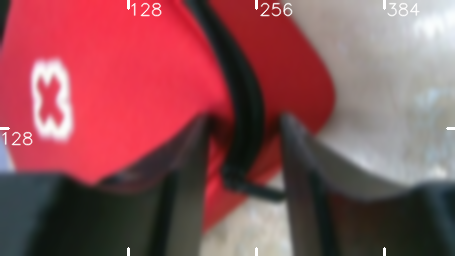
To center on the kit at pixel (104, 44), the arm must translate left.
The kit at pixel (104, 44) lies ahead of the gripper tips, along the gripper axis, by 4.9 centimetres.
